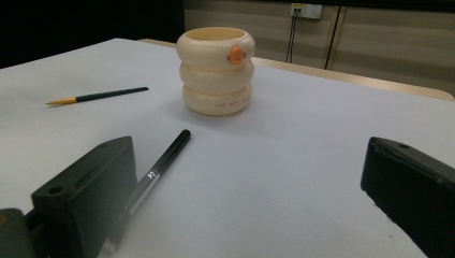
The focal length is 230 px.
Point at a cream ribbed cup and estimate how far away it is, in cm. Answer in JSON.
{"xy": [215, 48], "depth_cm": 26.5}
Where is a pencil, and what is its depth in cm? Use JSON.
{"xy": [73, 99], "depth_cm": 35.0}
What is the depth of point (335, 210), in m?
0.195
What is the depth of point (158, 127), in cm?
29.9
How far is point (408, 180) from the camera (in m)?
0.066
